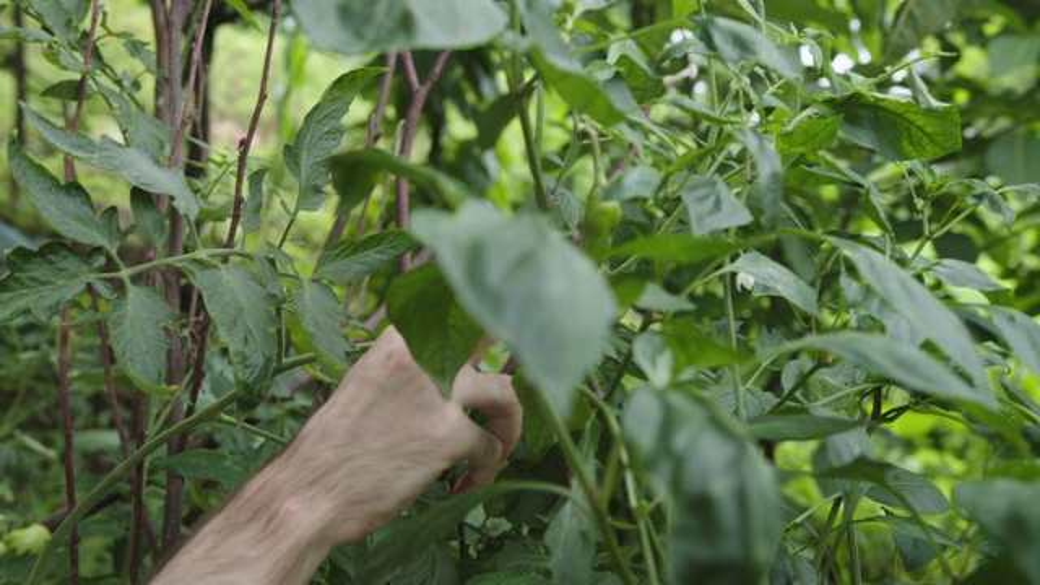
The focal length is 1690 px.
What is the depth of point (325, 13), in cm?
68.3
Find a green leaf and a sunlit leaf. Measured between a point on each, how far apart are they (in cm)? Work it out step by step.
Green leaf: pixel (896, 364), depth ≈ 70.7 cm
Sunlit leaf: pixel (524, 290), depth ≈ 60.7 cm
Offset in the image plane ≈ 15.9 cm
Depth offset = 70.7 - 60.7 = 10.0 cm
Distance = sqrt(offset in the image plane^2 + depth offset^2) = sqrt(15.9^2 + 10.0^2) = 18.8 cm
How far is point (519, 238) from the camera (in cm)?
62.1
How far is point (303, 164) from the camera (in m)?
0.97
